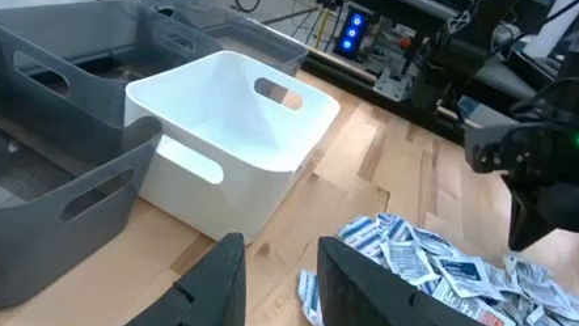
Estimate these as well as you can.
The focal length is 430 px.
Question: Say how far the spot at (400, 163) is from the spot at (0, 282). I need it in cm. Round it. Just the number.
Answer: 51

Question: How far back from the lens is the spot at (63, 177) in cm? Round it. Just the number.
Answer: 34

Question: how far is it the spot at (408, 236) to the spot at (202, 17)
I need it in cm. Round it. Just the number.
Answer: 42

Question: What's the camera-distance offset of the spot at (400, 163) beyond the spot at (132, 304) in cm? Round it. Just the number.
Answer: 35

Question: Work out how far the spot at (39, 28) is from the camera's viewpoint. I need it in cm. Round it. Just the number.
Answer: 40

Question: Please determine whether the spot at (0, 282) is closer to the camera than the spot at (202, 17). Answer yes or no.
Answer: Yes.

Question: Kindly provide the distance between the spot at (132, 304) and the spot at (63, 177). I need it in cm. Round it. Just the number.
Answer: 14

Question: From the viewpoint of this shot, is the spot at (408, 236) under 100 cm away? Answer yes or no.
Answer: Yes.

